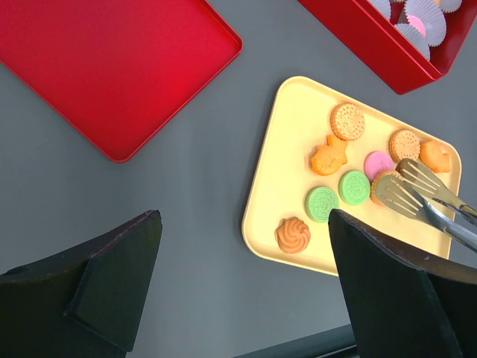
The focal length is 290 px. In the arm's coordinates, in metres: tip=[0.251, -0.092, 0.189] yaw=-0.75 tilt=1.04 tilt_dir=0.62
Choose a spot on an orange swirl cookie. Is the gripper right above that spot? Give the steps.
Orange swirl cookie: at (294, 235)
Spot straight below the gripper: (194, 217)
Gap right in the image ≈ 0.112 m
Gap up in the image ≈ -0.020 m
Image right, in the arm's axes = (cos(yaw), sin(yaw)) = (cos(-0.75), sin(-0.75)) = (0.732, -0.682)
Image up, in the arm's axes = (-sin(yaw), cos(yaw)) = (0.682, 0.732)
Move = gap right × image right + gap up × image up = 0.112 × (0.732, -0.682) + (-0.020) × (0.682, 0.732) = (0.068, -0.091) m
Target = tip + move = (0.251, -0.092) + (0.068, -0.091) = (0.319, -0.183) m
Distance to move = √(0.068² + (-0.091)²) = 0.114 m
Lined up (within 0.02 m)? 0.114 ≥ 0.02, so no
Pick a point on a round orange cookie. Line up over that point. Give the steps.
Round orange cookie: at (348, 123)
Spot straight below the gripper: (194, 217)
Gap right in the image ≈ 0.189 m
Gap up in the image ≈ 0.119 m
Image right, in the arm's axes = (cos(yaw), sin(yaw)) = (cos(-0.75), sin(-0.75)) = (0.732, -0.682)
Image up, in the arm's axes = (-sin(yaw), cos(yaw)) = (0.682, 0.732)
Move = gap right × image right + gap up × image up = 0.189 × (0.732, -0.682) + 0.119 × (0.682, 0.732) = (0.220, -0.042) m
Target = tip + move = (0.251, -0.092) + (0.220, -0.042) = (0.471, -0.134) m
Distance to move = √(0.220² + (-0.042)²) = 0.224 m
Lined up to begin with (within 0.02 m)? 0.224 ≥ 0.02, so no
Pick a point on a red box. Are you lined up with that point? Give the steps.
Red box: at (353, 20)
Spot straight below the gripper: (194, 217)
Gap right in the image ≈ 0.179 m
Gap up in the image ≈ 0.236 m
Image right, in the arm's axes = (cos(yaw), sin(yaw)) = (cos(-0.75), sin(-0.75)) = (0.732, -0.682)
Image up, in the arm's axes = (-sin(yaw), cos(yaw)) = (0.682, 0.732)
Move = gap right × image right + gap up × image up = 0.179 × (0.732, -0.682) + 0.236 × (0.682, 0.732) = (0.292, 0.051) m
Target = tip + move = (0.251, -0.092) + (0.292, 0.051) = (0.543, -0.041) m
Distance to move = √(0.292² + 0.051²) = 0.296 m
Lined up (within 0.02 m)? 0.296 ≥ 0.02, so no
